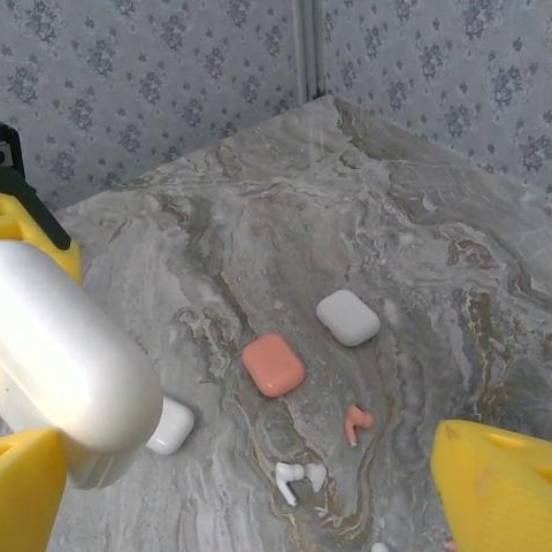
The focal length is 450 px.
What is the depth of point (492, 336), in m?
0.411
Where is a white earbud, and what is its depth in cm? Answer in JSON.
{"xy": [298, 476], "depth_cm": 34.6}
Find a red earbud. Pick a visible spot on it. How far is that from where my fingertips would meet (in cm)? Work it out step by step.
Where the fingertips would meet: pixel (248, 446), depth ≈ 9.3 cm
Red earbud: pixel (354, 421), depth ≈ 36.7 cm
Forward = object depth - fingertip depth = 36.7 - 9.3 = 27.4 cm
Right of the fingertips ≈ 9.0 cm
Down from the fingertips ≈ 8.3 cm
Distance = sqrt(forward^2 + right^2 + down^2) = sqrt(27.4^2 + 9.0^2 + 8.3^2) = 30.0 cm
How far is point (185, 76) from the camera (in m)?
0.727
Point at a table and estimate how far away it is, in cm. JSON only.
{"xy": [220, 242], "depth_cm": 56.5}
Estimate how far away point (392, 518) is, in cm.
32.1
